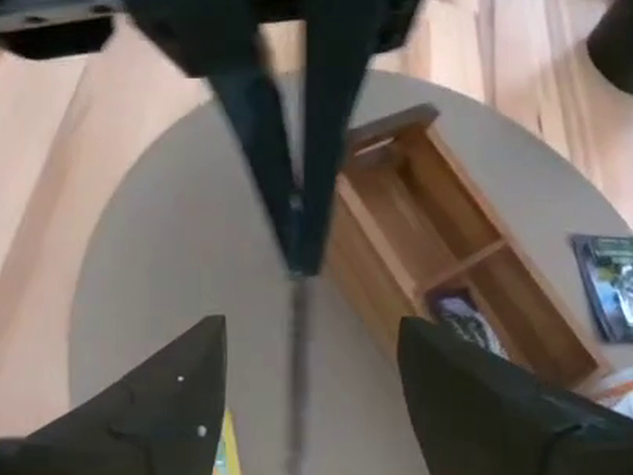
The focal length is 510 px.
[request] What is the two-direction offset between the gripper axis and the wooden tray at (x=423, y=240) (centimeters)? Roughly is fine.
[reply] 8 centimeters to the right / 4 centimeters down
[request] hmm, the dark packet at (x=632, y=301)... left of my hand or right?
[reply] right
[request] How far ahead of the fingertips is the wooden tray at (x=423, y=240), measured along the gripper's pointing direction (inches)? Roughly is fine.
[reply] 7 inches
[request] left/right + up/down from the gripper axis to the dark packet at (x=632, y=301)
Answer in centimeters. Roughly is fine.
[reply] 22 centimeters to the right / 9 centimeters down
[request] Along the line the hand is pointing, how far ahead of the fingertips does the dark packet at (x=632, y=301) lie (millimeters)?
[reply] 199 millimeters
